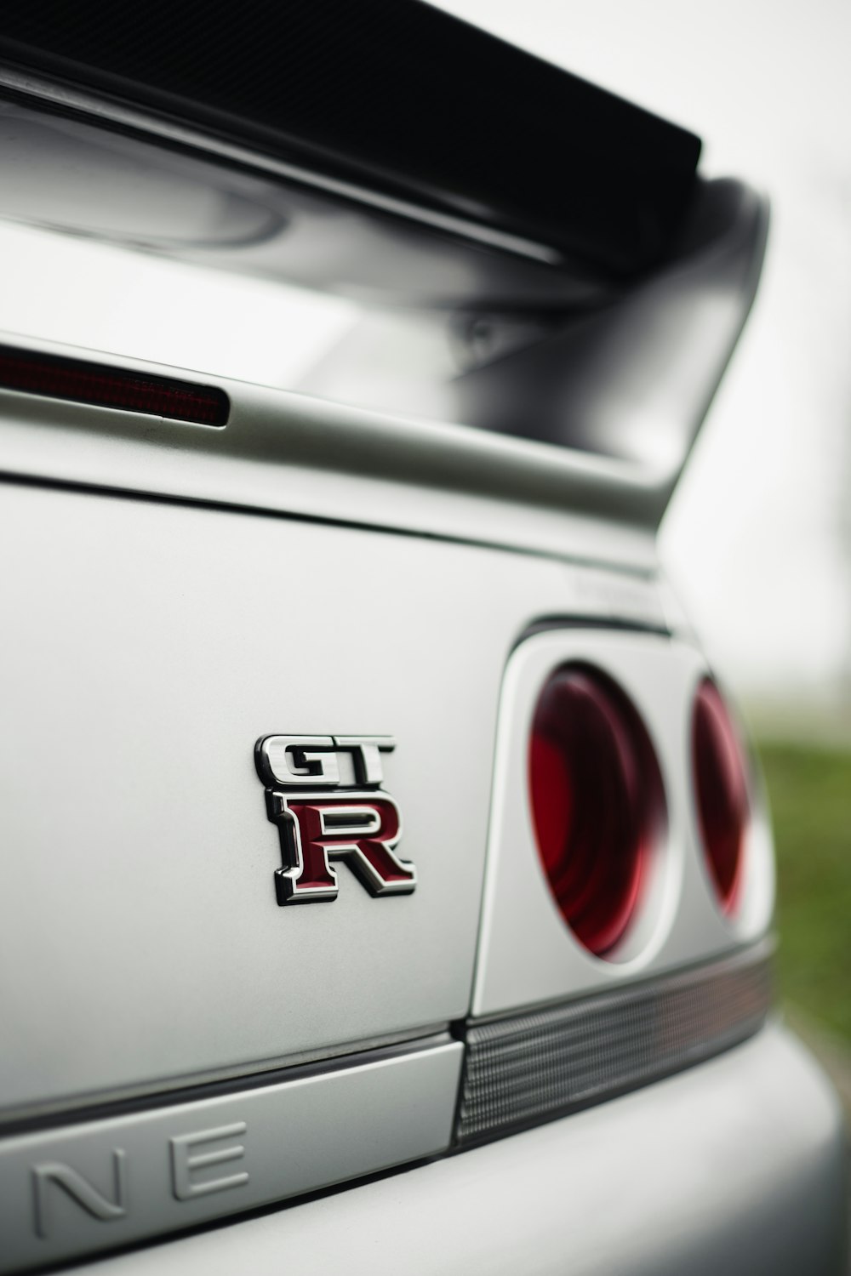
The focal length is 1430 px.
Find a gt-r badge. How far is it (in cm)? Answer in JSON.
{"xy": [332, 814], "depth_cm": 61.7}
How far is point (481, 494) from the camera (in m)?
0.717
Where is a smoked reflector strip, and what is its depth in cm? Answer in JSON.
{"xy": [606, 1044], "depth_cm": 71.7}
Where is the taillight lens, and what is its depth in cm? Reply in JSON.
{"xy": [595, 803], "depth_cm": 75.8}
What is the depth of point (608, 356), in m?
0.918
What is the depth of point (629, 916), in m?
0.757
